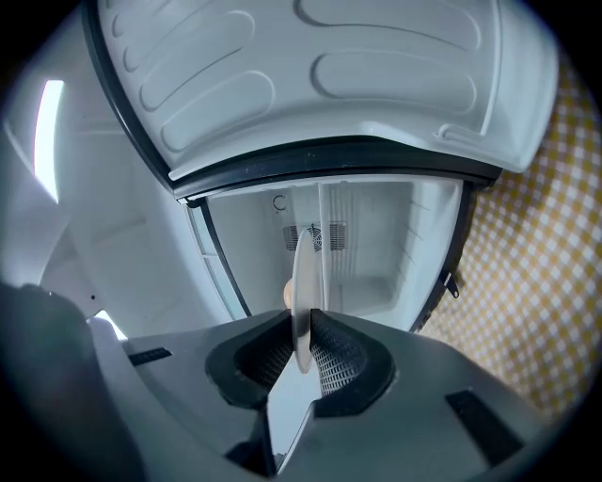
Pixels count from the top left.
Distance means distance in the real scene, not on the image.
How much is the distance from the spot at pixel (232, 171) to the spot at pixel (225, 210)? 147 millimeters
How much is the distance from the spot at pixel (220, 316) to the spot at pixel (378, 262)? 2347 millimeters
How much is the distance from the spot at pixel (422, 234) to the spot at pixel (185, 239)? 1979 millimeters
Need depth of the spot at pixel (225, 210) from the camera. 259 millimeters
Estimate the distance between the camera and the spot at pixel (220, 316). 1868 millimeters
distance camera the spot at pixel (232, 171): 136 millimeters
